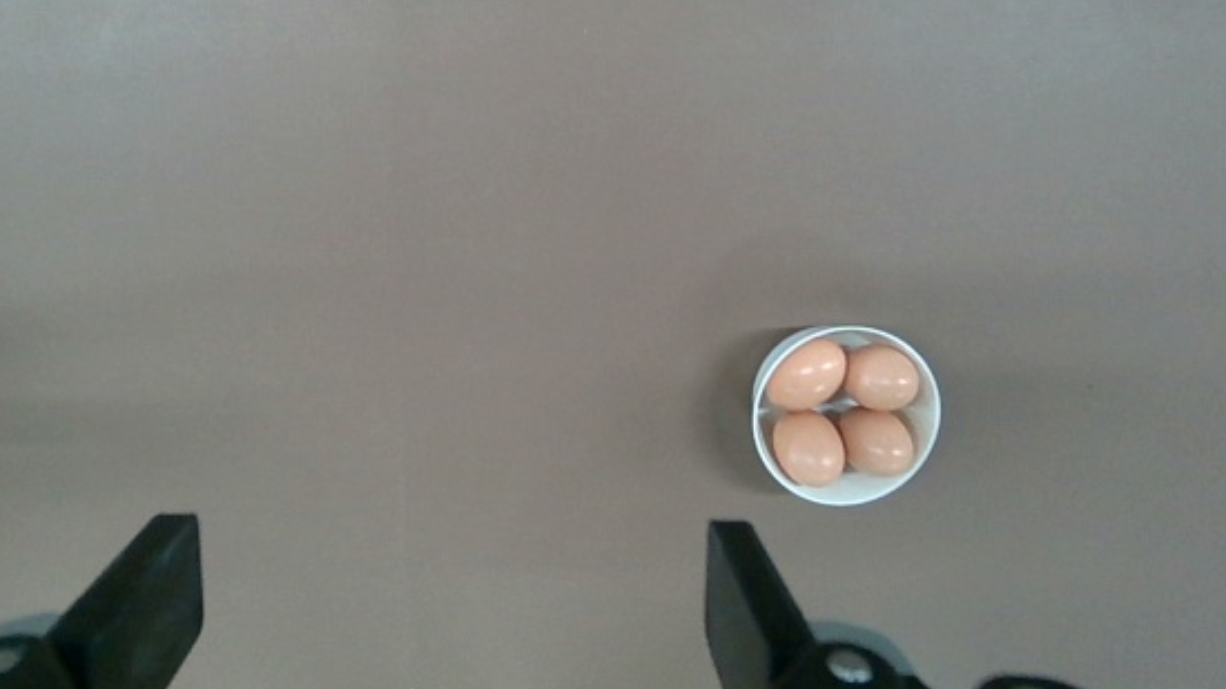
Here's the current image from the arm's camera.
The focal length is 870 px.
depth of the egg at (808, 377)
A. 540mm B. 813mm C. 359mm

A

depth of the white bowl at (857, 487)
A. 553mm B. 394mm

A

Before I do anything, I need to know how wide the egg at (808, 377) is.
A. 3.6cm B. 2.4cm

A

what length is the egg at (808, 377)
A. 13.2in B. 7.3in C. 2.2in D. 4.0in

C

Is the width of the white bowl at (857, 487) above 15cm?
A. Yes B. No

B

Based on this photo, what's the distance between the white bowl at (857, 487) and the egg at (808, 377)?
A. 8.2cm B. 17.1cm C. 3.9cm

A

